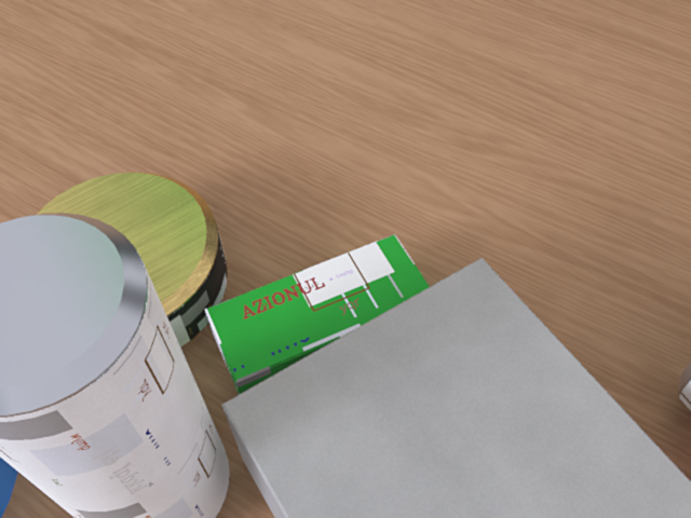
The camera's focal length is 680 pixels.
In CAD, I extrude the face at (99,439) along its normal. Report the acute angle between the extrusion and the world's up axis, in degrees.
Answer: 90
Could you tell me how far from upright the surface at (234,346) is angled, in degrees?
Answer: 90
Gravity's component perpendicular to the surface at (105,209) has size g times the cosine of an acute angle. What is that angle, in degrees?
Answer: 0
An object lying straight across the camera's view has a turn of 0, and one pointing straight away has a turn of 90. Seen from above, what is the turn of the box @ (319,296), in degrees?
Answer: 26
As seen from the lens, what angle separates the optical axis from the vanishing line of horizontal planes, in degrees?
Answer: 54
